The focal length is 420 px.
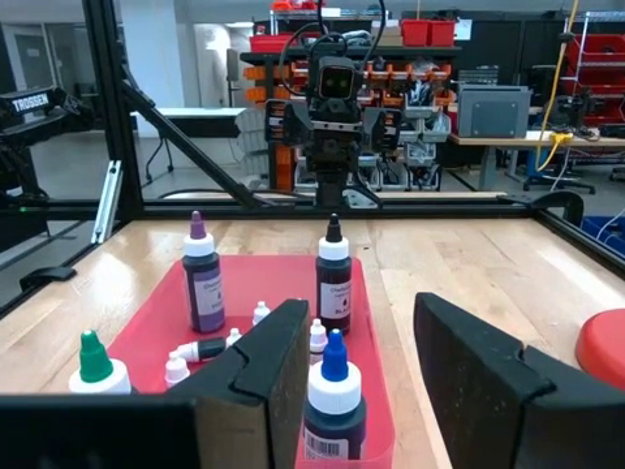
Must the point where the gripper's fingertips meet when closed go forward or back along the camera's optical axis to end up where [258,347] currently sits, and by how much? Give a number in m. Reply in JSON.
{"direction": "back", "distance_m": 0.035}

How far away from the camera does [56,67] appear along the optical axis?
4130 mm

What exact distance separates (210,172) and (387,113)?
0.329 metres

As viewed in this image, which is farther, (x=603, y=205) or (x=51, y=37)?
(x=51, y=37)

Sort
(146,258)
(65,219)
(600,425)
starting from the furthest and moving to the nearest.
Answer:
(65,219) → (146,258) → (600,425)

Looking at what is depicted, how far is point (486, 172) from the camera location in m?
2.390

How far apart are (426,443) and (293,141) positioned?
0.381 metres

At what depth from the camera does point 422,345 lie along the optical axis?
9.7 centimetres

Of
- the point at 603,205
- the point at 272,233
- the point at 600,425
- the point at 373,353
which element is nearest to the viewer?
the point at 600,425

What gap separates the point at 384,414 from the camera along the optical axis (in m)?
0.317

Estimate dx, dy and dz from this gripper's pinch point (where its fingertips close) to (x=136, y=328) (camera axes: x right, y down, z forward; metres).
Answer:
(-0.191, 0.076, 0.319)

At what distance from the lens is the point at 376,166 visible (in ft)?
7.151

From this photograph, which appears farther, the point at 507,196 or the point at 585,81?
the point at 585,81

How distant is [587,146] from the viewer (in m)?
1.886

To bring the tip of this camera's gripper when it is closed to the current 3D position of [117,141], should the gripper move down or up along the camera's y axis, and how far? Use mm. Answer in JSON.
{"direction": "up", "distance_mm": 170}

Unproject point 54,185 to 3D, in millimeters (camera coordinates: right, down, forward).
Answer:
(-1783, -337, 2934)

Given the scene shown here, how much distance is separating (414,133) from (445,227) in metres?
1.412

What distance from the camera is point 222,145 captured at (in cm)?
335.0

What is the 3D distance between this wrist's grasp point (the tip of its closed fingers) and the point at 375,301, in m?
0.379

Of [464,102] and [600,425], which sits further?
[464,102]

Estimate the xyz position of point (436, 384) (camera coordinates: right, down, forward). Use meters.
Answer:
(0.027, 0.032, 0.090)

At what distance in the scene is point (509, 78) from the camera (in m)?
3.241

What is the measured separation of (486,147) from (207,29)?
310.1 cm

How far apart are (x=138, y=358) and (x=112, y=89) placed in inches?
18.19

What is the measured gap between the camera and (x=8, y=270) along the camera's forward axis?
2310 mm

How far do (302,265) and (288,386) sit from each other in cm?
46.4

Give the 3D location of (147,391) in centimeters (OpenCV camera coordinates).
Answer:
(-13.5, 12.8, 34.6)
